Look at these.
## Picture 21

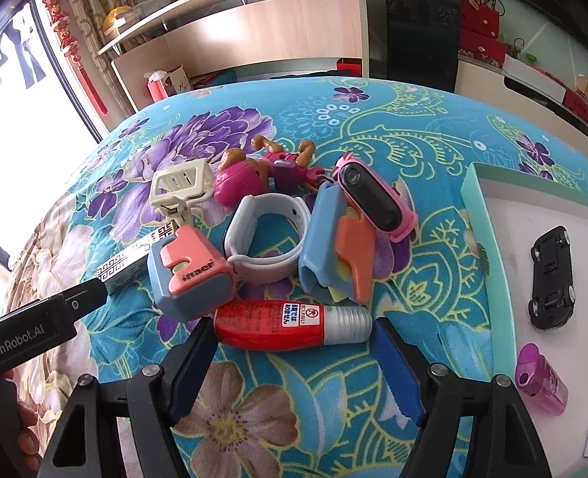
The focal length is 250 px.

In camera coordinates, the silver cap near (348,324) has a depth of 10.6 cm.
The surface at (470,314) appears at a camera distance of 10.9 cm.
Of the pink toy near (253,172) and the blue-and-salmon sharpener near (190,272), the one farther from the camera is the pink toy.
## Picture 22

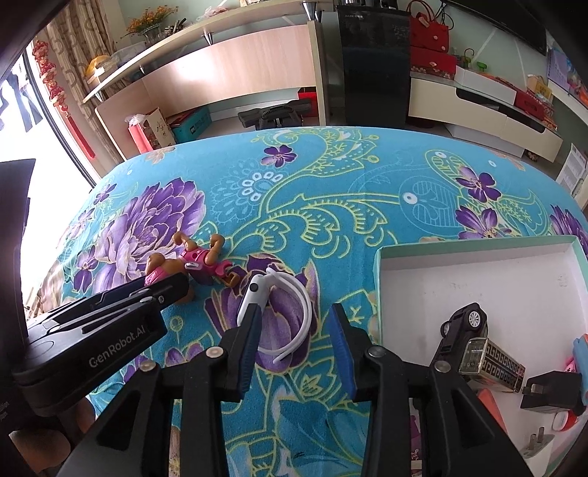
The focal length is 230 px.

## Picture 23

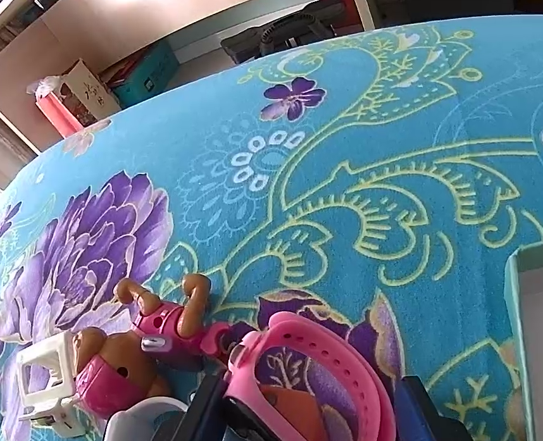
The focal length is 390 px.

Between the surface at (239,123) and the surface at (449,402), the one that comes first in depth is the surface at (449,402).
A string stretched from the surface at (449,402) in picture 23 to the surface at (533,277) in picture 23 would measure 5.2 cm.
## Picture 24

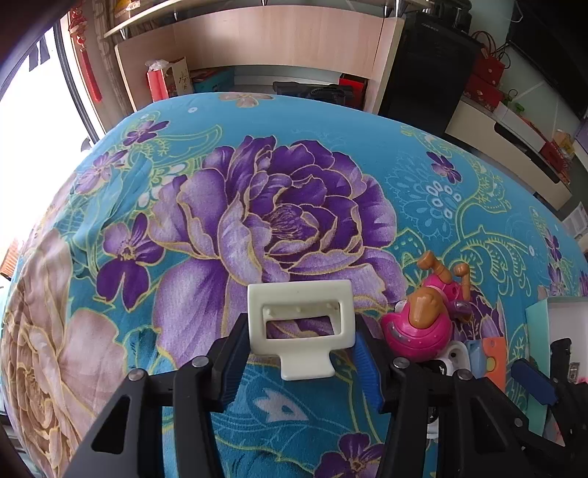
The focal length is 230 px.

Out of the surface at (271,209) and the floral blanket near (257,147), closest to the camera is the surface at (271,209).
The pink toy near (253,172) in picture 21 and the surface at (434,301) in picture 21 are 13.4 cm apart.
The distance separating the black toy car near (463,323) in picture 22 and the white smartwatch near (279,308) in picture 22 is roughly 12.9 cm.
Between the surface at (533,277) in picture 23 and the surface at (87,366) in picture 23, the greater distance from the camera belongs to the surface at (87,366) in picture 23.
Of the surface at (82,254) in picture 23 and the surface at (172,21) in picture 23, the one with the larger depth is the surface at (172,21) in picture 23.
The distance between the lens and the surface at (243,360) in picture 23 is 11.7 cm.
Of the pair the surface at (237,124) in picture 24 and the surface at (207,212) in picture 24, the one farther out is the surface at (237,124) in picture 24.
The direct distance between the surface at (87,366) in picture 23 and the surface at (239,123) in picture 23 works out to 17.6 cm.
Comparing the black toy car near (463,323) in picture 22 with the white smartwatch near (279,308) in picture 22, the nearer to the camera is the black toy car.
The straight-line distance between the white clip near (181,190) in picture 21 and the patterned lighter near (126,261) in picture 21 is 6.8 cm.
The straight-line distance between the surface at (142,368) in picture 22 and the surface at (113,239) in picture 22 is 27.0 cm.
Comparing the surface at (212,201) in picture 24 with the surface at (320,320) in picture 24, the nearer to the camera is the surface at (320,320) in picture 24.
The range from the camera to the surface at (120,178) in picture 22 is 33.5 cm.
